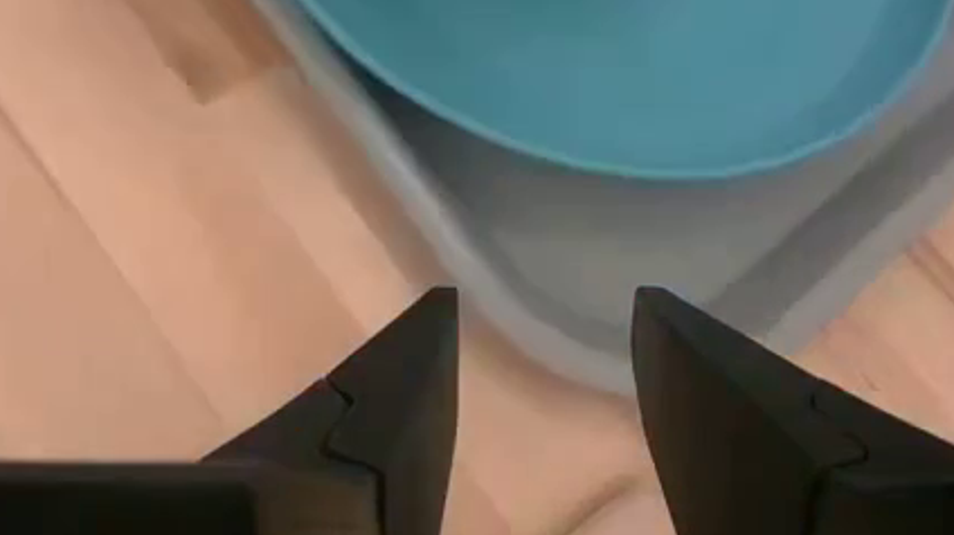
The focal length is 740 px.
**Question:** sideways + vertical offset from gripper axis to the blue plate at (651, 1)
(in centimetres)
**Answer:** right by 4.8 and up by 2.8

